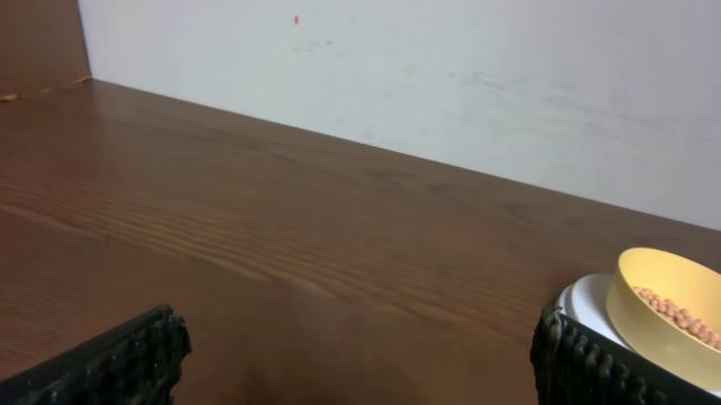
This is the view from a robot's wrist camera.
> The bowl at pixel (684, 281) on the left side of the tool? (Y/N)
N
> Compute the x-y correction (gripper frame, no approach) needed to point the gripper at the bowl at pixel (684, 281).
Go 11.4 inches to the right and 5.3 inches down.
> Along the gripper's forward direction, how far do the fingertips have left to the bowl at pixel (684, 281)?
Still 7.5 inches.
